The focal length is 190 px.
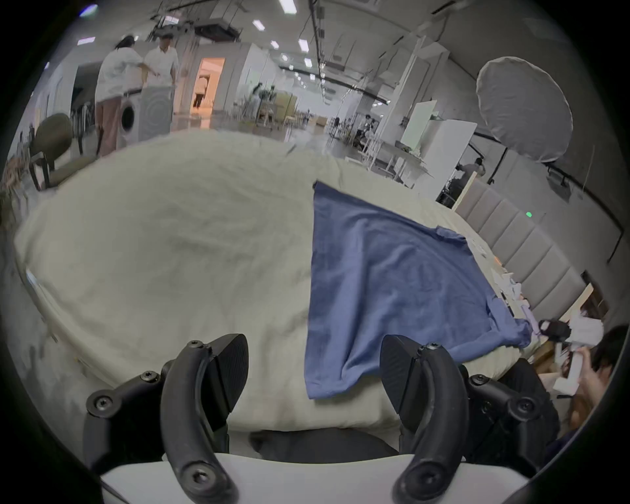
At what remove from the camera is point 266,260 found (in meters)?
0.244

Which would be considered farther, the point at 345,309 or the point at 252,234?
the point at 252,234

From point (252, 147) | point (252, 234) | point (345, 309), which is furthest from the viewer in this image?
point (252, 147)

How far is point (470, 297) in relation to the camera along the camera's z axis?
357mm

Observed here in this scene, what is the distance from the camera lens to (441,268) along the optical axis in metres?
0.403

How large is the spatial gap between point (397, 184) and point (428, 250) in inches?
28.05

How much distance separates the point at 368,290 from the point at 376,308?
0.032 metres

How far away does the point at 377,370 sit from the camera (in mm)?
169

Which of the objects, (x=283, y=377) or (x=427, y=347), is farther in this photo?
(x=283, y=377)

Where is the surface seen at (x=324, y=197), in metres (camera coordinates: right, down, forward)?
(0.023, -0.137, 0.450)

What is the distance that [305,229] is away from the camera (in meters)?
0.327

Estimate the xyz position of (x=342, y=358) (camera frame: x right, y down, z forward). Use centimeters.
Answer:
(2.8, 10.9, 17.2)

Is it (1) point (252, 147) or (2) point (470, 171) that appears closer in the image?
(1) point (252, 147)

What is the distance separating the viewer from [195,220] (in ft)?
0.825

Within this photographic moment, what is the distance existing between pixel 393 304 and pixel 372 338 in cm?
7.7

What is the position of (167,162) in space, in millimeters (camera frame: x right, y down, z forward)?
(-409, -249, 372)

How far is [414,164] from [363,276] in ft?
12.478

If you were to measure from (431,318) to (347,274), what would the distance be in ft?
0.542

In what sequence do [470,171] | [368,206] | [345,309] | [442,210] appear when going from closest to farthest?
[345,309] → [368,206] → [442,210] → [470,171]

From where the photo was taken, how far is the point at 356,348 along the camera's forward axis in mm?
186

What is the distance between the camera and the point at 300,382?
145 millimetres

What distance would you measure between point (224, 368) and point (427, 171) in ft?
12.826

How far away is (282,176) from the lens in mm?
484
